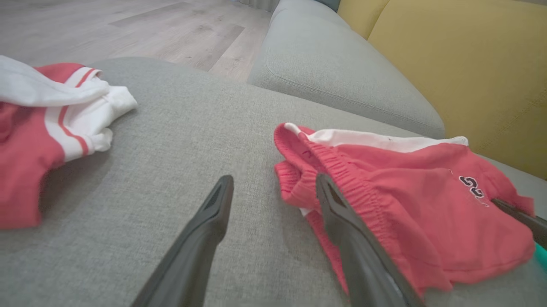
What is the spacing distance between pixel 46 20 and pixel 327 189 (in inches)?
72.06

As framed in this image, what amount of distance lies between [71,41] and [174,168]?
1.386m

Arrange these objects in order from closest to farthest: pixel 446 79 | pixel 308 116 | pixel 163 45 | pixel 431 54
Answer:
pixel 308 116 < pixel 446 79 < pixel 431 54 < pixel 163 45

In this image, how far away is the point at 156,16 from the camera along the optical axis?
1552 mm

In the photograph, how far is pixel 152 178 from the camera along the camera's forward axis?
0.156m

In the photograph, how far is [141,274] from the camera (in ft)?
0.372

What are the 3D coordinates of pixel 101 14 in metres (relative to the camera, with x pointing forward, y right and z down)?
(1.324, -1.148, -0.996)

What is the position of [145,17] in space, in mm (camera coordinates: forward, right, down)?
(1485, -938, -1073)

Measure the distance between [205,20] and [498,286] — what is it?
90.08 inches

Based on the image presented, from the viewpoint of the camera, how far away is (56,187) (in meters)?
0.133

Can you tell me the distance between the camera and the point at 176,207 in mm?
145

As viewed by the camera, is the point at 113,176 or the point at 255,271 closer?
the point at 255,271

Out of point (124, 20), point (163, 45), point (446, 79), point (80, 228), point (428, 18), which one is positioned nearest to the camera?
point (80, 228)

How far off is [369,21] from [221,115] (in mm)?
1553

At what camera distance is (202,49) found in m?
1.326

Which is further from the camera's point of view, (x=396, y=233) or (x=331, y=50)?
(x=331, y=50)

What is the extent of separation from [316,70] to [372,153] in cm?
39.5

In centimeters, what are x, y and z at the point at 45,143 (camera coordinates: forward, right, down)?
(12.0, -13.8, -1.2)

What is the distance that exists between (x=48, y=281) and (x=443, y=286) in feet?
0.759

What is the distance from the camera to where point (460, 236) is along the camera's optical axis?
169mm

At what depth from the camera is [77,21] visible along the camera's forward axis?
116.7cm

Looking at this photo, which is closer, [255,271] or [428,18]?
[255,271]

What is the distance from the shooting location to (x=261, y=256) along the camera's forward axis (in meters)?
0.135
